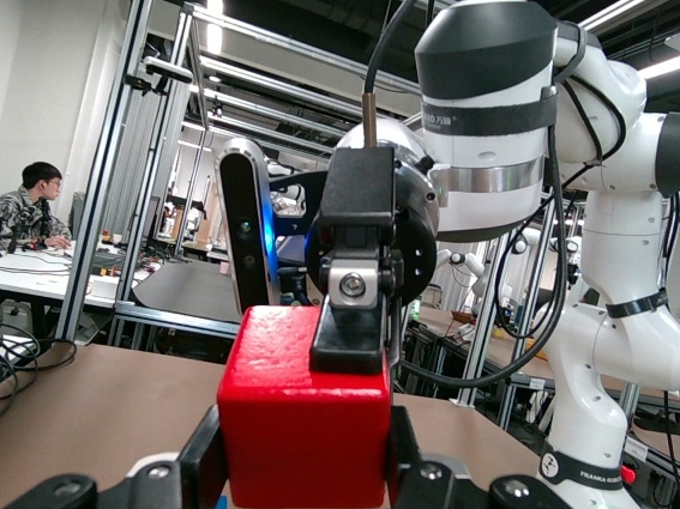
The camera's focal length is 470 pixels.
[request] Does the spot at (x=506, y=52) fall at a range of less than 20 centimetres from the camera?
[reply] no
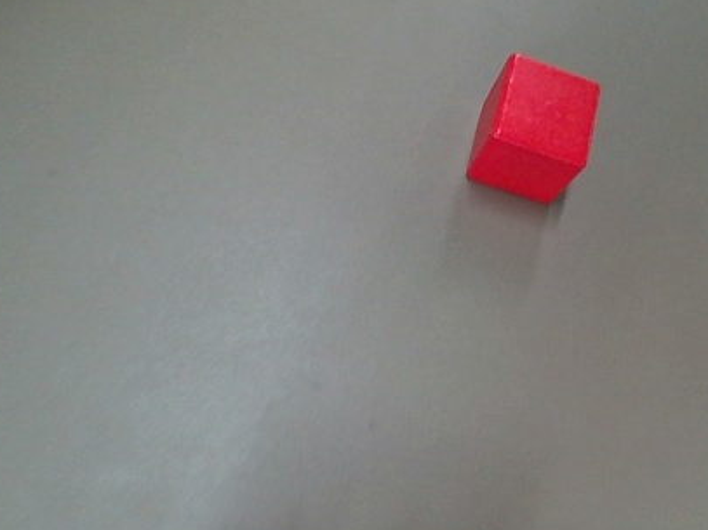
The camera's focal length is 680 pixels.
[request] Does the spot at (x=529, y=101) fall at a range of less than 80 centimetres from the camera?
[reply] yes
